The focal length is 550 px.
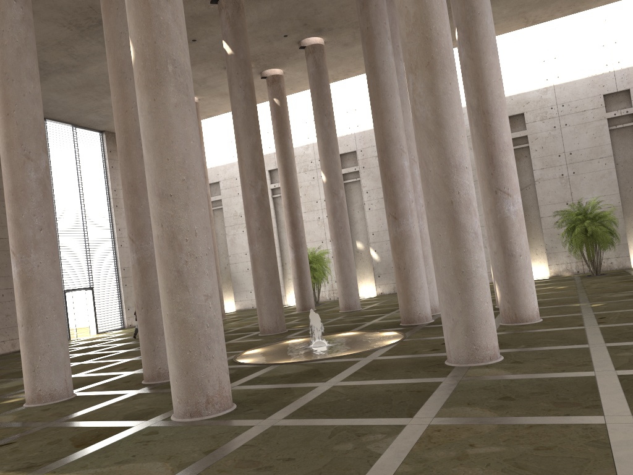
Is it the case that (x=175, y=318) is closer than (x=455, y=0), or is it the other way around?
(x=175, y=318)

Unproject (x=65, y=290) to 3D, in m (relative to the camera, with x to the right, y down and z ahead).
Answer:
(-11.67, 2.48, 25.47)

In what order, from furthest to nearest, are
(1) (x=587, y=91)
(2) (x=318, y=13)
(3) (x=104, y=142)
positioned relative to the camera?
(3) (x=104, y=142) > (1) (x=587, y=91) > (2) (x=318, y=13)

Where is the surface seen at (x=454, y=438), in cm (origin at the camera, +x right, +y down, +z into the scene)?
(129, 188, 513)

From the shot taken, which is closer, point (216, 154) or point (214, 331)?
point (214, 331)

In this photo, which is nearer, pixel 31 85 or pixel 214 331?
pixel 214 331

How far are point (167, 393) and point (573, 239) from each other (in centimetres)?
1739

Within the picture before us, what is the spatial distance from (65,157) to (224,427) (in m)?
24.0

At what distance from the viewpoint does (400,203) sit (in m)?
14.1

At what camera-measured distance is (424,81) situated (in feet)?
27.8

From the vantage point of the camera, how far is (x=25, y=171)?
32.8ft

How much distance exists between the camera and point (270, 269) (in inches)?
640

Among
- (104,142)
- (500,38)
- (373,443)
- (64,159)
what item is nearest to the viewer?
(373,443)

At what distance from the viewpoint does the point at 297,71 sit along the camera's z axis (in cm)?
2430

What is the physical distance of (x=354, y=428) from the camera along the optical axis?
231 inches

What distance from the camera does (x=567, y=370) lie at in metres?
7.10

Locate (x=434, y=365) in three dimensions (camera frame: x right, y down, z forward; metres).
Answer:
(1.85, 2.00, 8.59)

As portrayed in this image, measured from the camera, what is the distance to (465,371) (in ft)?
25.8

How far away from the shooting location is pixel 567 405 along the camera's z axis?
18.6 ft

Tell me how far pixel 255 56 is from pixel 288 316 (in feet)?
34.5

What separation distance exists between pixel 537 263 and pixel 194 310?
20.5 meters

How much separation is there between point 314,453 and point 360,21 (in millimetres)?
12270

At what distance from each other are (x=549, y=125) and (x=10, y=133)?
21.2m
